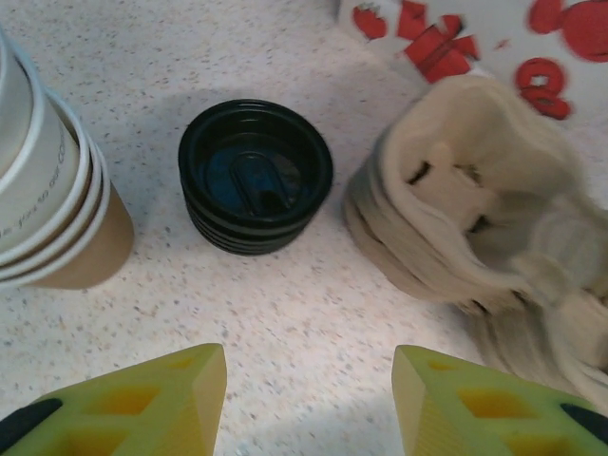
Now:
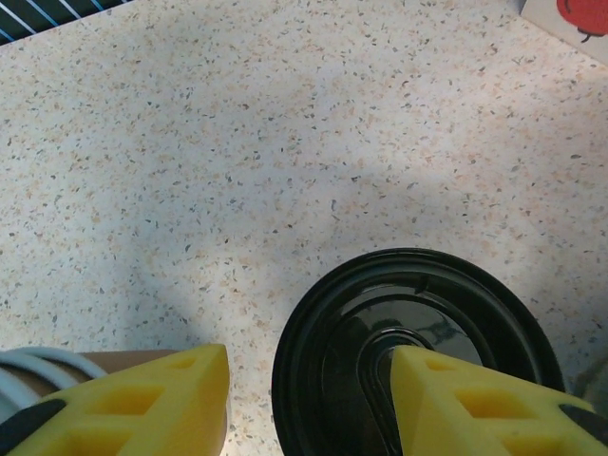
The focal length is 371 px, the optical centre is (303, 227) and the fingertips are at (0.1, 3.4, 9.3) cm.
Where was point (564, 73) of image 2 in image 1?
[359, 58]
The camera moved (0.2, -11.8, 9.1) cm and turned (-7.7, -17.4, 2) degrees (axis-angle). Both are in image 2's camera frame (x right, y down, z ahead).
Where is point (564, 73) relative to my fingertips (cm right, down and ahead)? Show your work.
Match in image 1: (359, 58)
Lens distortion: small
Without the rotation = (359, 58) rotated by (7.7, 17.4, -2) degrees = (486, -33)
Parallax in y = -33 - 73 = -106 px
Pixels from centre = -33 - 227 = -260 px
Depth = (focal length * move down - pixels from centre * move ahead) / parallax = (371 * (-11.8) - (-260) * 9.1) / (-106) = (-4377.8 - (-2366)) / (-106) = -2011.8 / (-106) = 19.0 cm
Right of the camera: about 13.6 cm
Down from the camera: about -8.0 cm
Offset = (right, down, depth) - fingertips = (13.6, -8.0, 19.0) - (0.1, 3.4, 9.3) = (13.5, -11.4, 9.7) cm
Between the fingers? no
